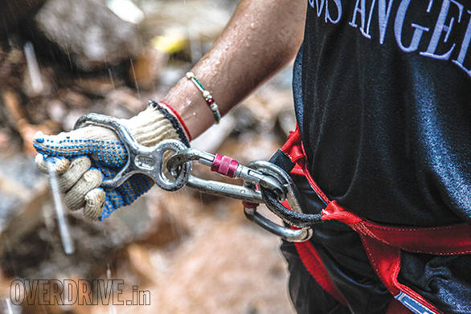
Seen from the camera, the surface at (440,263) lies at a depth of 43.4 centimeters.
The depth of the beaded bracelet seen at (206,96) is 54.9 centimeters.
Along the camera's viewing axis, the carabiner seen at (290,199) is 47.9 centimeters out.
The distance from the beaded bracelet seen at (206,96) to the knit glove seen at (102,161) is 11.7 centimeters.
